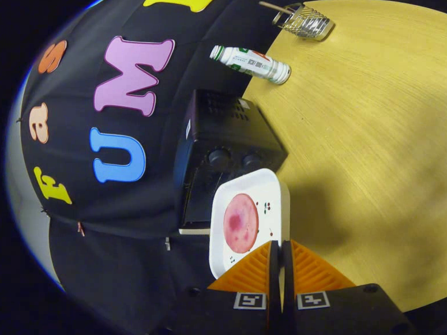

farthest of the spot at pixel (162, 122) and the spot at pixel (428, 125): The spot at pixel (162, 122).
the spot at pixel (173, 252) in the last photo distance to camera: 1.040 m.
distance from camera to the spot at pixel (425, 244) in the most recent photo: 0.100 m.
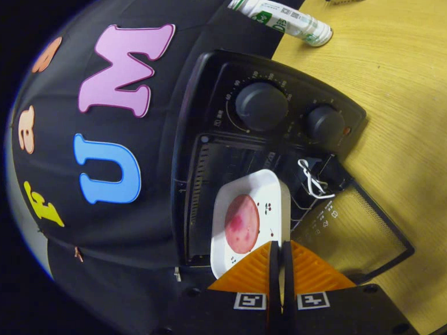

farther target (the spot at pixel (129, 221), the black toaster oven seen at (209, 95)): The spot at pixel (129, 221).
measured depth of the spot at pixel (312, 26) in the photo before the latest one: 0.260 m.
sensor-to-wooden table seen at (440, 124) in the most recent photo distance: 0.080 m.
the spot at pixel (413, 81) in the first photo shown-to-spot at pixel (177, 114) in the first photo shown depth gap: 0.645 m.
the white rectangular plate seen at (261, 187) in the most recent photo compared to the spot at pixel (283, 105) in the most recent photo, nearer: The spot at pixel (283, 105) in the most recent photo.
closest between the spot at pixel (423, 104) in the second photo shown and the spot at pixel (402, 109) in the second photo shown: The spot at pixel (423, 104) in the second photo shown.
